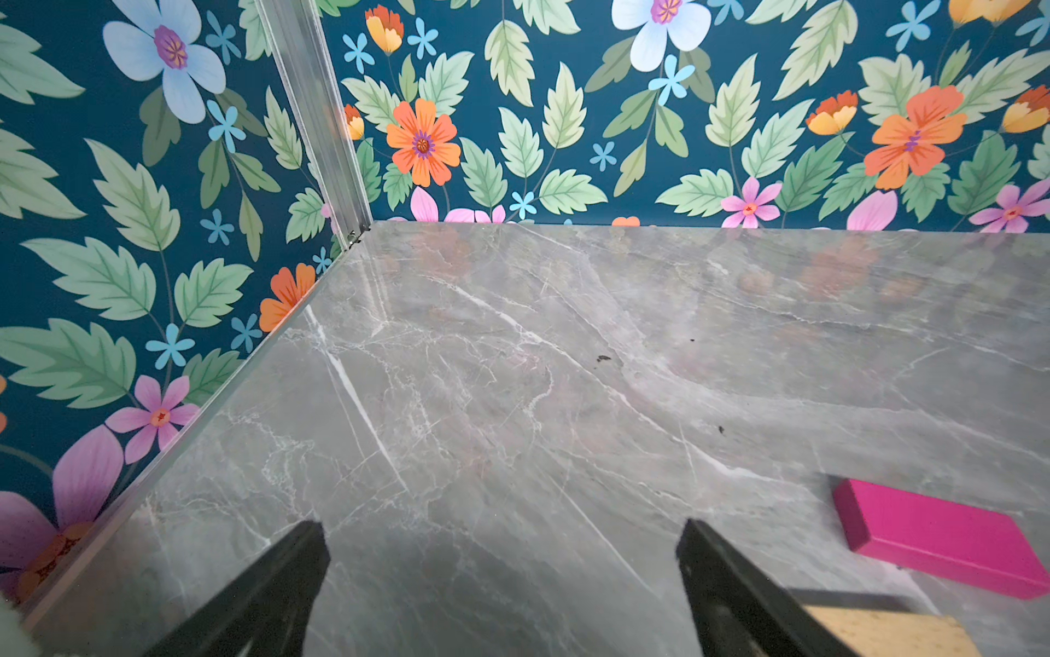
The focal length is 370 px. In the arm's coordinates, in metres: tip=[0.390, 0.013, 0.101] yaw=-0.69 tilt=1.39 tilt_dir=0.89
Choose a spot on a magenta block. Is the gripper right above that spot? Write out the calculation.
Magenta block: at (927, 541)
Where the gripper would land: (521, 650)
Error right in the image ≈ 0.175 m
Error up in the image ≈ 0.028 m
Image right, in the arm's axes = (cos(yaw), sin(yaw)) = (cos(-0.69), sin(-0.69)) = (0.771, -0.637)
Image up, in the arm's axes = (-sin(yaw), cos(yaw)) = (0.637, 0.771)
Move = error right · image right + error up · image up = 0.175 · (0.771, -0.637) + 0.028 · (0.637, 0.771) = (0.153, -0.090) m
Goal = tip + move = (0.390, 0.013) + (0.153, -0.090) = (0.543, -0.077) m
Length of the move = √(0.153² + (-0.090)²) = 0.178 m
Lined up (within 0.02 m)? 0.178 ≥ 0.02, so no
